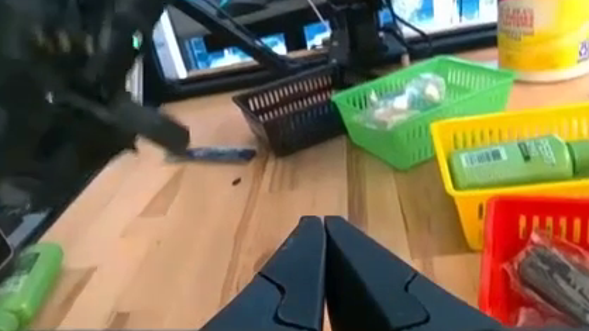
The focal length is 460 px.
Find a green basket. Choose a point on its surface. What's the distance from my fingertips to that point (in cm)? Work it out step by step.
Where the fingertips would meet: pixel (330, 233), depth ≈ 10.9 cm
Green basket: pixel (412, 147), depth ≈ 42.1 cm
Forward = object depth - fingertip depth = 42.1 - 10.9 = 31.2 cm
Right of the fingertips ≈ 10.5 cm
Down from the fingertips ≈ -2.5 cm
Distance = √(forward² + right² + down²) = √(31.2² + 10.5² + (-2.5)²) = 33.0 cm
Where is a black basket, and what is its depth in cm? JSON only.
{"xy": [290, 117], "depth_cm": 50.7}
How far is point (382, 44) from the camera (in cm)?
71.0
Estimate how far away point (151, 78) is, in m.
0.77
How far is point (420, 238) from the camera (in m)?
0.35
